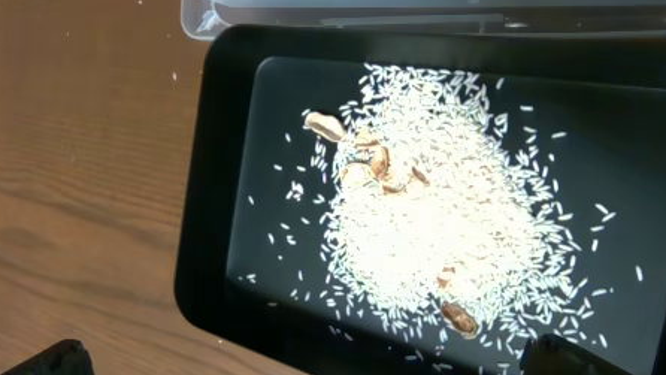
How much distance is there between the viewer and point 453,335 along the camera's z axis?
27.2cm

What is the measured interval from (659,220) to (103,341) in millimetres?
399

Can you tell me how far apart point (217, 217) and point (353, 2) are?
0.524 feet

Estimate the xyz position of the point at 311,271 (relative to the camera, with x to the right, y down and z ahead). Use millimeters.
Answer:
(-14, 53, 309)

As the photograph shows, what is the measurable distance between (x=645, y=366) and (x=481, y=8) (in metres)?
0.191

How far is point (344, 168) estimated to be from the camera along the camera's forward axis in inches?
11.67

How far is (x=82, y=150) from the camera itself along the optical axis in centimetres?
39.7

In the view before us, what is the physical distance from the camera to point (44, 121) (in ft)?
1.368

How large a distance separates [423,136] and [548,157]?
65 mm

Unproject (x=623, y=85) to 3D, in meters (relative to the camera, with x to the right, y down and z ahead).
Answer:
(0.137, -0.048, 0.237)

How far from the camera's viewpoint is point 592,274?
0.799 ft

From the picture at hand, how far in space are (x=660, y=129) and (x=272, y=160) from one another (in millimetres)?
209

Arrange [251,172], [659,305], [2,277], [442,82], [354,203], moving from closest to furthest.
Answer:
[659,305], [442,82], [354,203], [251,172], [2,277]

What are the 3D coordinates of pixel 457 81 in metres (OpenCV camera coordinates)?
(0.067, -0.057, 0.268)

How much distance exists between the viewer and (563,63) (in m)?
0.242

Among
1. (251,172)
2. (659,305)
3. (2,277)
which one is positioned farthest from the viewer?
(2,277)

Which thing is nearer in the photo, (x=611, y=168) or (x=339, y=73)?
(x=611, y=168)

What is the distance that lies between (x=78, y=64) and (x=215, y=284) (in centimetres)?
22.6

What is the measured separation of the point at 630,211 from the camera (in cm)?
23.7

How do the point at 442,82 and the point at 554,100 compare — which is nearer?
the point at 554,100

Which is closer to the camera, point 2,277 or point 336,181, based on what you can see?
point 336,181

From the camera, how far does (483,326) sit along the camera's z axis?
0.265m

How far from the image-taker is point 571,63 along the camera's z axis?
240 millimetres
